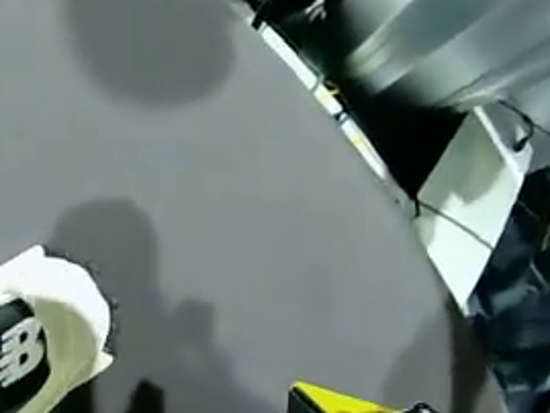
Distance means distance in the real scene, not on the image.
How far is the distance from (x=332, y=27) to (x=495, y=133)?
0.445m

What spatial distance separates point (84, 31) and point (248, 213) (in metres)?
0.194

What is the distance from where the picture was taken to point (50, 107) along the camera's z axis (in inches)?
10.90

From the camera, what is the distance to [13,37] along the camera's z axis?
0.274 meters

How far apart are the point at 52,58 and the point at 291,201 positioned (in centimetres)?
21.7

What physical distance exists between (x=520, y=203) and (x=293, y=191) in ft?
5.781

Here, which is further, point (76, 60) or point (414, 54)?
point (414, 54)

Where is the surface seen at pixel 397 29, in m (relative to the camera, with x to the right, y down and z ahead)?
(0.192, -0.252, 0.580)

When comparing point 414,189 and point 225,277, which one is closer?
point 225,277

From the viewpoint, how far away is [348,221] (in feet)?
1.196

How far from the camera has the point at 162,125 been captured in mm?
311

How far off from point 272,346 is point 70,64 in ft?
0.863

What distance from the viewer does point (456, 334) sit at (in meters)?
0.401

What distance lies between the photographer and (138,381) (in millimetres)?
265

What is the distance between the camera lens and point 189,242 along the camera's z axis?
30.1 centimetres

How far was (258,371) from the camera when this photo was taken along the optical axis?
11.98 inches

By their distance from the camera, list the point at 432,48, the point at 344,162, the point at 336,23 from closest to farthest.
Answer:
the point at 344,162, the point at 432,48, the point at 336,23

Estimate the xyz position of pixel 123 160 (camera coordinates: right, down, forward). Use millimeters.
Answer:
(-106, -34, 293)

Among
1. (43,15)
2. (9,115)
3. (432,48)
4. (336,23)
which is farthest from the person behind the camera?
(336,23)

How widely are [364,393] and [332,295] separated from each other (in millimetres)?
92

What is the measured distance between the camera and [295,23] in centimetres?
84.8

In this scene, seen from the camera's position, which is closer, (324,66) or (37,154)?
(37,154)

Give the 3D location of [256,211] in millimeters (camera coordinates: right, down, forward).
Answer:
(-14, 4, 329)
